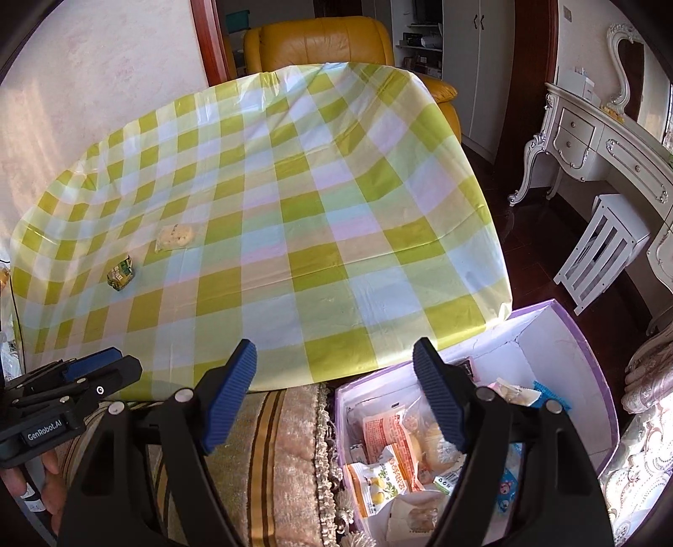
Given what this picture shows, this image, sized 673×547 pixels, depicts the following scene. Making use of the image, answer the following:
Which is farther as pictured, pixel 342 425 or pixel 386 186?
pixel 386 186

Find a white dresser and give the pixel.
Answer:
(610,139)

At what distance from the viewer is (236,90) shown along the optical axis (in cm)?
46.0

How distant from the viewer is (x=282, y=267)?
0.905 ft

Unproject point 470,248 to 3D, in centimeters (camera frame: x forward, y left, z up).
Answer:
(25.0, -14.4, 3.1)

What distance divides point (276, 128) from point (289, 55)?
3.124 ft

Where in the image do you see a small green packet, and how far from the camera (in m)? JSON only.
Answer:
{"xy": [122, 276], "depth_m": 0.276}

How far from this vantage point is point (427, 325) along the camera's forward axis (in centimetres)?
21.9

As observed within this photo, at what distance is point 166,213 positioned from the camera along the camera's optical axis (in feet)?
1.25

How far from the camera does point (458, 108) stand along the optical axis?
1.60m

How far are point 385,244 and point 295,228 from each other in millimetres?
112

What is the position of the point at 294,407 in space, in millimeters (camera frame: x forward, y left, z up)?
(189, 33, -105)

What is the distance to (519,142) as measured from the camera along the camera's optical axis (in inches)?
41.27

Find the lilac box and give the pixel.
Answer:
(589, 362)

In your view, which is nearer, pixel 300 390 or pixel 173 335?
pixel 300 390

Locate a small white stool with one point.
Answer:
[605, 252]

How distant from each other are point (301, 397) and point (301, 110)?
0.51 m

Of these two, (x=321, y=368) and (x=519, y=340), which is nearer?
(x=321, y=368)

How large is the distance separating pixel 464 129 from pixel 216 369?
2.25 meters

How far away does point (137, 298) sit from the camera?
26.8 centimetres

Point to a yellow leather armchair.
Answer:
(319, 42)

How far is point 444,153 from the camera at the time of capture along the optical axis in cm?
25.7
